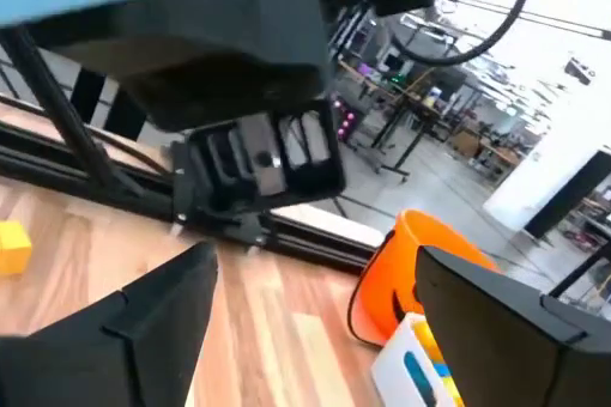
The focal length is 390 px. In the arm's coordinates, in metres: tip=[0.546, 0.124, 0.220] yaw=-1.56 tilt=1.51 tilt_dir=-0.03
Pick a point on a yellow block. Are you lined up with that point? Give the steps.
Yellow block: pixel (7, 247)
Going straight down, the gripper lands: below the image
Gap right in the image ≈ -0.148 m
Gap up in the image ≈ 0.165 m
Image right, in the arm's axes = (cos(yaw), sin(yaw)) = (cos(-1.56), sin(-1.56)) = (0.011, -1.000)
Image up, in the arm's axes = (-sin(yaw), cos(yaw)) = (1.000, 0.011)
Move = gap right × image right + gap up × image up = -0.148 × (0.011, -1.000) + 0.165 × (1.000, 0.011) = (0.163, 0.150) m
New position = tip + move = (0.546, 0.124) + (0.163, 0.150) = (0.709, 0.274) m
Length of the move = √(0.163² + 0.150²) = 0.222 m
Lined up (within 0.02 m)? 0.222 ≥ 0.02, so no
